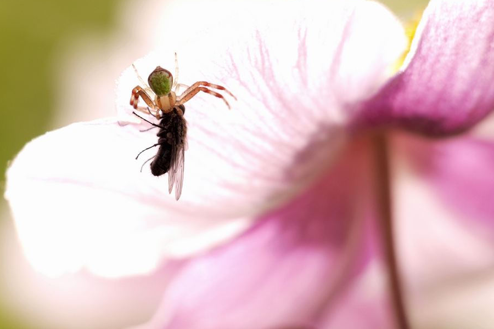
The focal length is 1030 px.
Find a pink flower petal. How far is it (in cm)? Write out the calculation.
Position in the image: (225, 145)
Edge pixels: (25, 251), (398, 24)
Size in pixels = √((398 − 25)² + (251 − 24)²) = 437 px
Actual size ≈ 3.9 cm
Depth = focal length × actual size / size in pixels = 1030 × 3.9 / 437 = 9.2 cm
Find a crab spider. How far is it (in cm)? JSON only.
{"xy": [169, 91], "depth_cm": 9.3}
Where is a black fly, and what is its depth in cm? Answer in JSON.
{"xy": [170, 148], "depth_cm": 8.8}
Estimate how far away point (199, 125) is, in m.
0.090
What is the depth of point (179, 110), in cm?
9.0
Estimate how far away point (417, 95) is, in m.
0.092
